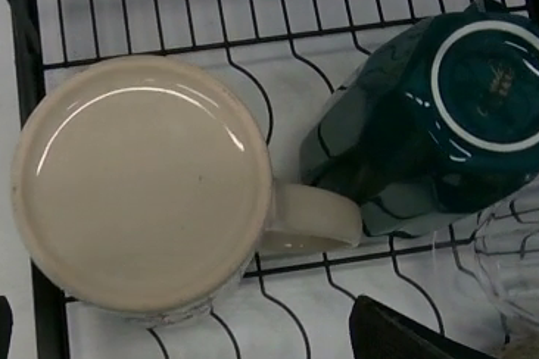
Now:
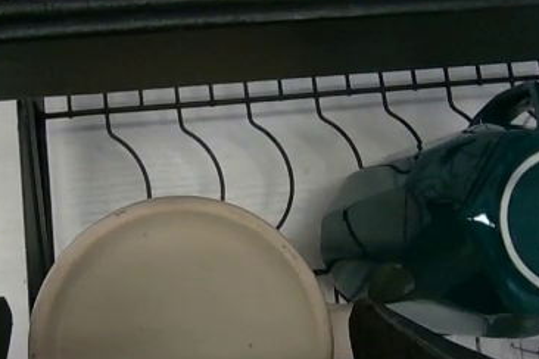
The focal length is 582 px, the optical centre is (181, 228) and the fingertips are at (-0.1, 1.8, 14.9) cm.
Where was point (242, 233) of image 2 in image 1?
[192, 88]
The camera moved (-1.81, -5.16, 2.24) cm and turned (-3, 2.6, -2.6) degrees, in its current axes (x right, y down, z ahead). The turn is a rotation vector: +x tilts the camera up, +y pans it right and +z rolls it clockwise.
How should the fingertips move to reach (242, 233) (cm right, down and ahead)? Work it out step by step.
Same point in image 1: (192, 88)
Lens distortion: small
Without the rotation = (192, 88) rotated by (3, -2.6, 2.6) degrees = (173, 55)
Parallax in y = 55 − 233 = -178 px
Pixels from centre = 55 − 228 = -173 px
Depth = (focal length × move down − pixels from centre × move ahead) ÷ parallax = (582 × (-5.16) − (-173) × 2.24) ÷ (-178) = (-3003.12 − (-387.52)) ÷ (-178) = -2615.6 ÷ (-178) = 14.7 cm
Right of the camera = (x − centre x) × depth ÷ focal length = (242 − 181) × 14.7 ÷ 582 = 1.5 cm
Down from the camera = (y − centre y) × depth ÷ focal length = (233 − 228) × 14.7 ÷ 582 = 0.1 cm
Offset = (right, down, depth) − fingertips = (1.5, 0.1, 14.7) − (-0.1, 1.8, 14.9) = (1.6, -1.7, -0.2) cm
Between the fingers? maybe
